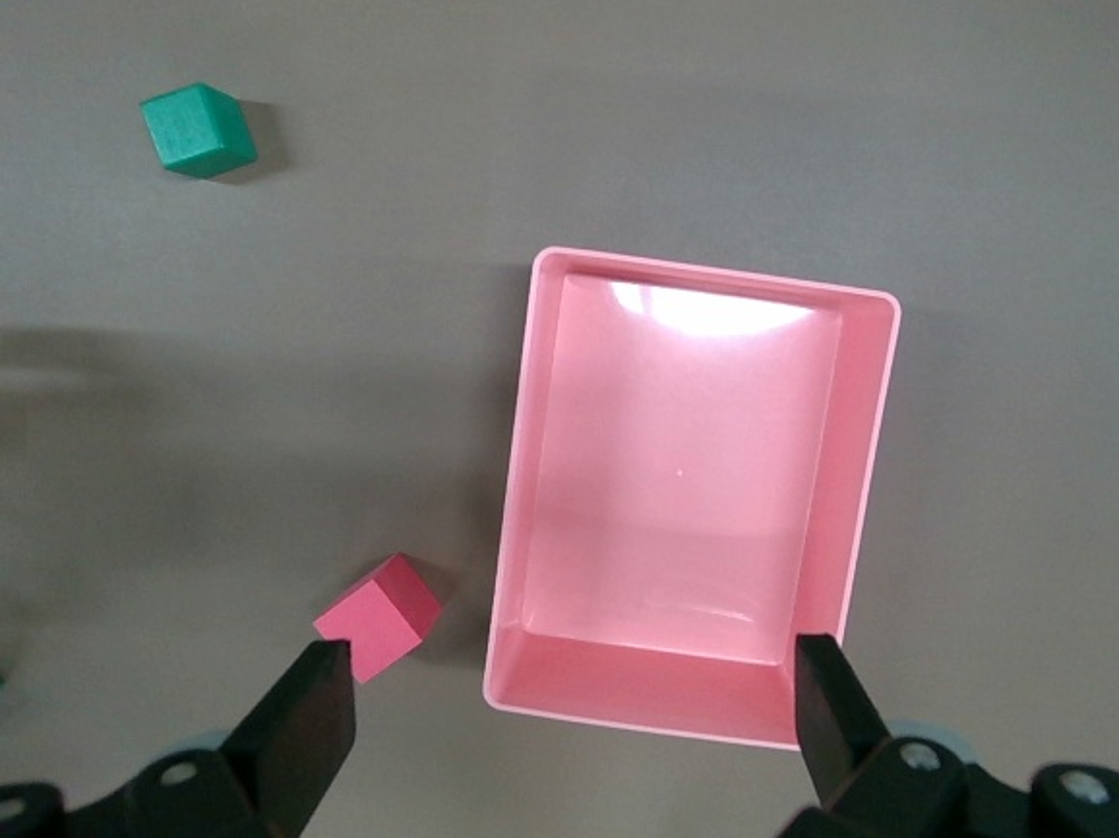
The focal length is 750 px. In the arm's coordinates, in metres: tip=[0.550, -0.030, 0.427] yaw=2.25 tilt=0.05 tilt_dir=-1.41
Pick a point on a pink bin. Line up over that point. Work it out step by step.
Pink bin: pixel (699, 407)
Where the gripper would land: (629, 402)
Offset right in the picture ~ 0.055 m
Offset up in the picture ~ -0.005 m
Picture right, in the arm's axes = (cos(yaw), sin(yaw)) = (cos(2.25), sin(2.25)) = (-0.628, 0.778)
Picture up, in the arm's axes = (-sin(yaw), cos(yaw)) = (-0.778, -0.628)
Move = offset right * picture right + offset up * picture up = 0.055 * (-0.628, 0.778) + (-0.005) * (-0.778, -0.628) = (-0.031, 0.046) m
New position = tip + move = (0.550, -0.030) + (-0.031, 0.046) = (0.519, 0.016) m
Length of the move = sqrt((-0.031)**2 + 0.046**2) = 0.055 m
Lined up before the move (within 0.02 m)? 0.055 >= 0.02, so no
